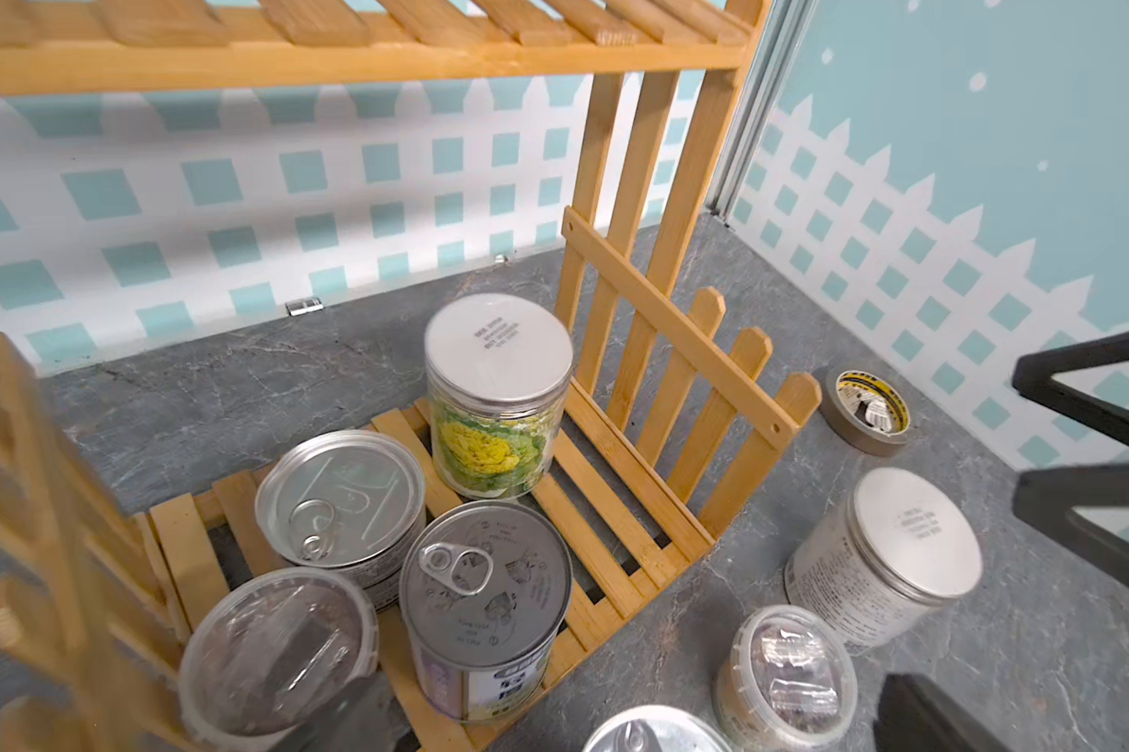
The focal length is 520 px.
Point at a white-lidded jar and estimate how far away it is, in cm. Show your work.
Position in the image: (500, 349)
Edges: (429, 395), (565, 395)
Apparent size = 565 − 429 = 136 px
Physical size ≈ 7.5 cm
Depth = focal length × physical size / apparent size = 520 × 7.5 / 136 = 28.7 cm
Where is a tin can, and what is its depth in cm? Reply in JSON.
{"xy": [885, 560], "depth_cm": 30.0}
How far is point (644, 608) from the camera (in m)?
0.351
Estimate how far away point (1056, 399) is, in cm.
24.1
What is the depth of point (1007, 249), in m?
0.543
